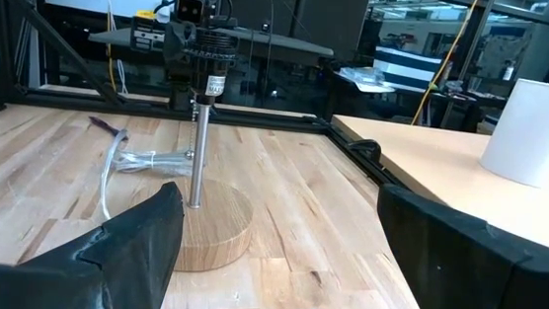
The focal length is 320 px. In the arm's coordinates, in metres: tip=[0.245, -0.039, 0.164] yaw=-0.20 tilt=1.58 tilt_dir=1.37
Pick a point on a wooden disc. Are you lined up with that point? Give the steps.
Wooden disc: pixel (215, 234)
Spot straight below the gripper: below the image
Offset right in the image ~ -0.023 m
Offset up in the image ~ 0.177 m
Image right, in the arm's axes = (cos(yaw), sin(yaw)) = (cos(-0.20), sin(-0.20)) = (0.980, -0.199)
Image up, in the arm's axes = (-sin(yaw), cos(yaw)) = (0.199, 0.980)
Move = offset right * image right + offset up * image up = -0.023 * (0.980, -0.199) + 0.177 * (0.199, 0.980) = (0.013, 0.178) m
Goal = tip + move = (0.245, -0.039) + (0.013, 0.178) = (0.258, 0.139) m
Distance to move = sqrt(0.013**2 + 0.178**2) = 0.178 m
Lined up (within 0.02 m)? 0.178 >= 0.02, so no
